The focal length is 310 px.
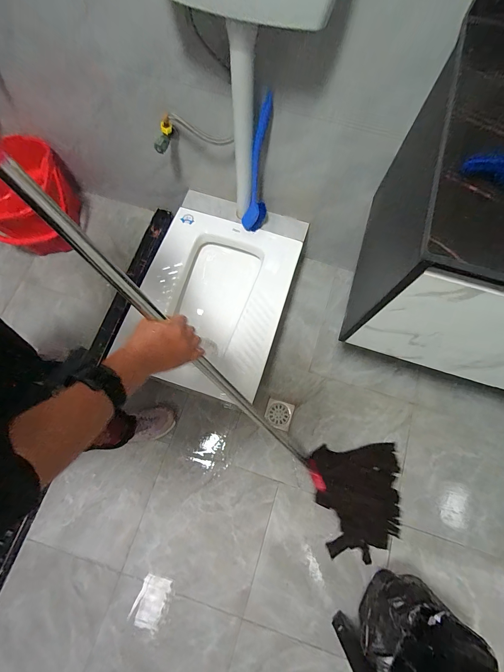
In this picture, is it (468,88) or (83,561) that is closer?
(468,88)

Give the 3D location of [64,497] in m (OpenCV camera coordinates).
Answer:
(-0.611, 0.526, 0.994)

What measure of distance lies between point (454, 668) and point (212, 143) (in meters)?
1.505

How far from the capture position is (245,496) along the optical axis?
104.6 cm

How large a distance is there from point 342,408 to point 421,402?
29.2 cm

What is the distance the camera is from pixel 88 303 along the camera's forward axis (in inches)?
47.90

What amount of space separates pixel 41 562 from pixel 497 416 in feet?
5.352

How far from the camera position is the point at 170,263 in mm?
1147

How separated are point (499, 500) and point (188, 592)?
1.084 m

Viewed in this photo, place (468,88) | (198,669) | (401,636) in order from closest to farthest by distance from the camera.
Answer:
(468,88)
(401,636)
(198,669)

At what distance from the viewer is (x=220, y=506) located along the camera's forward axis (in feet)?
3.396

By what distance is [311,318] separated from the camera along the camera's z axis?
1245 millimetres

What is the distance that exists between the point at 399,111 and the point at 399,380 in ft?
2.747

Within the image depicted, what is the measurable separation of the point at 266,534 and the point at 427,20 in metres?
1.309

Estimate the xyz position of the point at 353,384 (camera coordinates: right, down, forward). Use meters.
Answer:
(0.381, 0.182, 1.142)

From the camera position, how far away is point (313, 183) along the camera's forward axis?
942 mm

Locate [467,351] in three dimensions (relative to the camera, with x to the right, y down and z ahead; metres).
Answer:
(0.433, 0.032, 0.613)

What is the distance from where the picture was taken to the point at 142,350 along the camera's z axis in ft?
1.496

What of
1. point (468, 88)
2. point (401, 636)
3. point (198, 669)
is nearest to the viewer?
point (468, 88)

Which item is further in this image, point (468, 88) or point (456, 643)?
point (456, 643)

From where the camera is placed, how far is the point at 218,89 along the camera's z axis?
73.1 cm

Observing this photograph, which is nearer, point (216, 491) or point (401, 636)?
point (401, 636)

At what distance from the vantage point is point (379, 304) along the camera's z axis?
55.4cm
